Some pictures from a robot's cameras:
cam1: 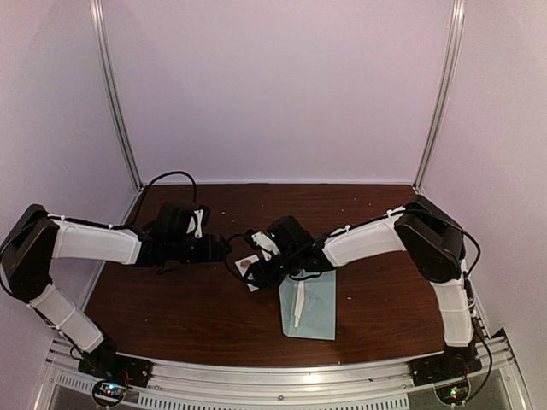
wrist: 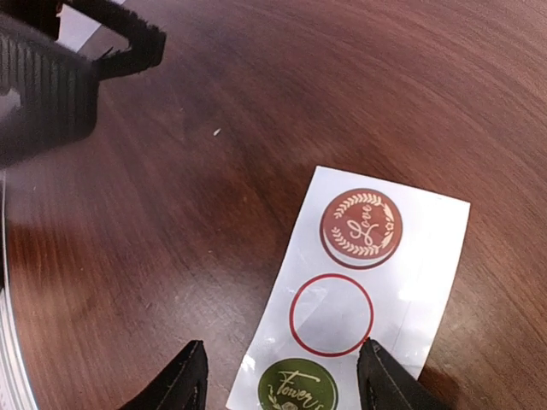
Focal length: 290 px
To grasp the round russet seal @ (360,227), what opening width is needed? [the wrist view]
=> 3.3 cm
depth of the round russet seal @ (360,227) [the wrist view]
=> 11.1 cm
